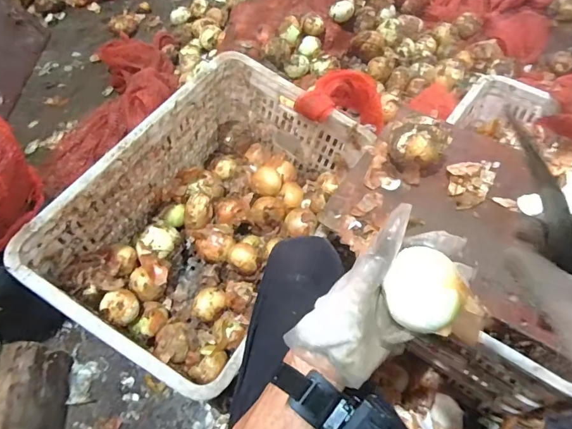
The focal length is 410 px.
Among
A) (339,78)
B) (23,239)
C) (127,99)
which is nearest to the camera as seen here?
(23,239)

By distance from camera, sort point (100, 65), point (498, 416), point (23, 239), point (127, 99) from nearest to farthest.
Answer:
point (23, 239), point (498, 416), point (127, 99), point (100, 65)

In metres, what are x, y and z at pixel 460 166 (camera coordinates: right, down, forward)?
(0.278, -0.076, 0.629)

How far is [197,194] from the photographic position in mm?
858

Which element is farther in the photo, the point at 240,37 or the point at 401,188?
the point at 240,37

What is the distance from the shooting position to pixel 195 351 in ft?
2.477

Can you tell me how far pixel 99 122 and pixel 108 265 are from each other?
558 millimetres

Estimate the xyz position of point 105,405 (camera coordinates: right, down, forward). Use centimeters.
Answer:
(-33.7, 35.9, 80.5)

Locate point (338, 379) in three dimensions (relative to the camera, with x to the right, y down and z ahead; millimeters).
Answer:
(46, 142, 353)

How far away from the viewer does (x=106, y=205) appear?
72.0 centimetres

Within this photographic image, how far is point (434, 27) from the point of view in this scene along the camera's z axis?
4.222 feet

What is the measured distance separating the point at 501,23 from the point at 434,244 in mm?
1176

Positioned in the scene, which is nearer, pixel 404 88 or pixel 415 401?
pixel 415 401

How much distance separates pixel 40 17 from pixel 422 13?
135.3cm

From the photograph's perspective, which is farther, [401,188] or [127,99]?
[127,99]

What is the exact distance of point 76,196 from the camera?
63.7 cm

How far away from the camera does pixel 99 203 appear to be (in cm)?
69.7

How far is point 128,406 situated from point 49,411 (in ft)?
0.412

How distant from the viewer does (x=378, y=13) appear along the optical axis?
1.216 meters

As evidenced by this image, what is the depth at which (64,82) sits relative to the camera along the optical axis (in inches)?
52.63

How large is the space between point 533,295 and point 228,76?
71.8cm

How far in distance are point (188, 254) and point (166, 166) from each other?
7.43 inches

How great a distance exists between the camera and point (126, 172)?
71.1 centimetres
